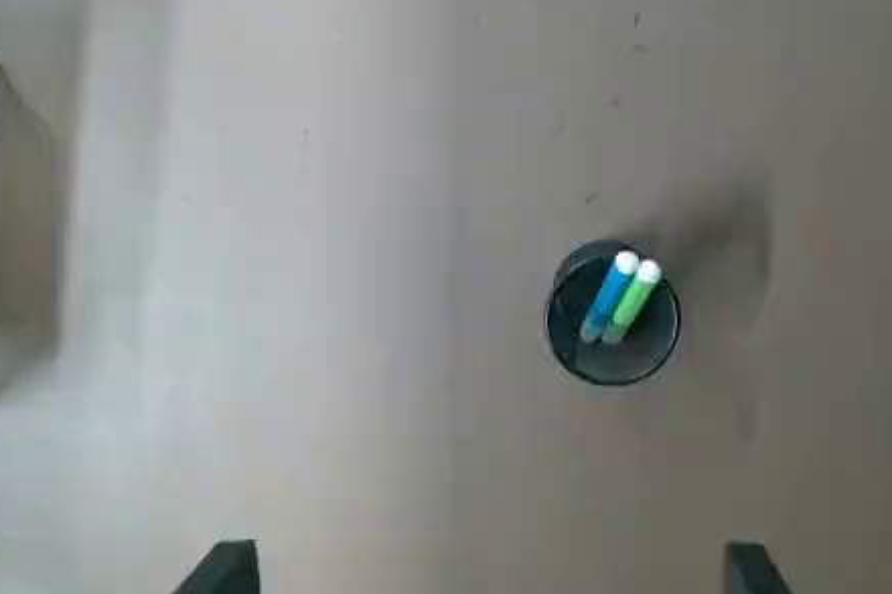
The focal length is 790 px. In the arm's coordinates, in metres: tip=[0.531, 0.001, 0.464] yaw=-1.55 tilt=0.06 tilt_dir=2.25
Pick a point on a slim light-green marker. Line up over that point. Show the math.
Slim light-green marker: at (629, 305)
Spot straight below the gripper: (559, 255)
Gap right in the picture ≈ 0.049 m
Gap up in the picture ≈ -0.022 m
Picture right, in the arm's axes = (cos(yaw), sin(yaw)) = (cos(-1.55), sin(-1.55)) = (0.021, -1.000)
Picture up, in the arm's axes = (-sin(yaw), cos(yaw)) = (1.000, 0.021)
Move = gap right × picture right + gap up × picture up = 0.049 × (0.021, -1.000) + (-0.022) × (1.000, 0.021) = (-0.021, -0.049) m
Target = tip + move = (0.531, 0.001) + (-0.021, -0.049) = (0.510, -0.048) m
Distance to move = √((-0.021)² + (-0.049)²) = 0.053 m
Lined up before moving (within 0.02 m)? 0.053 ≥ 0.02, so no
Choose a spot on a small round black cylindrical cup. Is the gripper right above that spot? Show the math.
Small round black cylindrical cup: at (584, 353)
Spot straight below the gripper: (559, 255)
Gap right in the picture ≈ 0.020 m
Gap up in the picture ≈ -0.066 m
Picture right, in the arm's axes = (cos(yaw), sin(yaw)) = (cos(-1.55), sin(-1.55)) = (0.021, -1.000)
Picture up, in the arm's axes = (-sin(yaw), cos(yaw)) = (1.000, 0.021)
Move = gap right × picture right + gap up × picture up = 0.020 × (0.021, -1.000) + (-0.066) × (1.000, 0.021) = (-0.066, -0.021) m
Target = tip + move = (0.531, 0.001) + (-0.066, -0.021) = (0.465, -0.020) m
Distance to move = √((-0.066)² + (-0.021)²) = 0.069 m
Lined up (within 0.02 m)? 0.069 ≥ 0.02, so no
